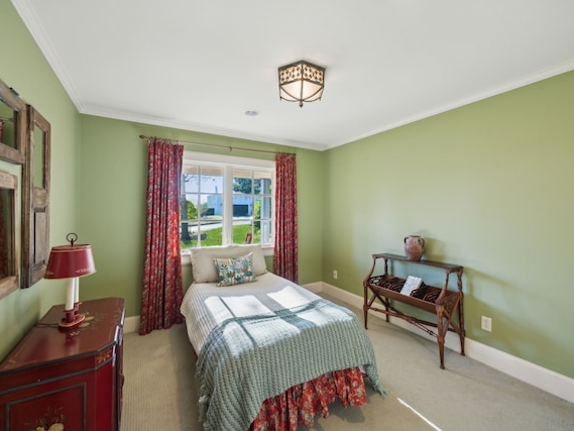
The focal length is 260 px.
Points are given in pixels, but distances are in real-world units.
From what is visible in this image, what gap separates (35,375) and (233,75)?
7.10ft

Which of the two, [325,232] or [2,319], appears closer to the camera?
[2,319]

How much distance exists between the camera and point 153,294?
3.08m

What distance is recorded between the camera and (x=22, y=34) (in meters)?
1.49

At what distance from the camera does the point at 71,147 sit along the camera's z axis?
2523 mm

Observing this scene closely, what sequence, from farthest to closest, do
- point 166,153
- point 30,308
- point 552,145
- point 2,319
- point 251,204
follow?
point 251,204
point 166,153
point 552,145
point 30,308
point 2,319

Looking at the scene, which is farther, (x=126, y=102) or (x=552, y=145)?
(x=126, y=102)

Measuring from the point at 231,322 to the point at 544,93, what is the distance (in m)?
3.06

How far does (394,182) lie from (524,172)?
1.28m

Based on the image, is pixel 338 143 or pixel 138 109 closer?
pixel 138 109

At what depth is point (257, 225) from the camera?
4001 millimetres

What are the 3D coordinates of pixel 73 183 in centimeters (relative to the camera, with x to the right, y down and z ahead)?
(-210, -32, 262)

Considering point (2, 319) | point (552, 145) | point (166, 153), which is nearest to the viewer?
point (2, 319)

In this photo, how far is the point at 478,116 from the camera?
2399mm

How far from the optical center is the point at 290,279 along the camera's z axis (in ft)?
13.2

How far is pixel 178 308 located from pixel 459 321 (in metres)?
3.12

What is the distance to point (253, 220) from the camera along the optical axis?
3.95m

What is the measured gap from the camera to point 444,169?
269 centimetres

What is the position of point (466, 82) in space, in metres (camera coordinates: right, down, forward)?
(1.54, -1.14, 2.16)

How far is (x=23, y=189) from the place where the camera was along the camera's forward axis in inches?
57.7

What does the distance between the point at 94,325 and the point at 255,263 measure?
2.02 m

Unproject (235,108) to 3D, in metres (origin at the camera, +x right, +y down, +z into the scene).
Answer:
(-0.55, -1.15, 2.80)

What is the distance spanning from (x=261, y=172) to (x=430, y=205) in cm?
235
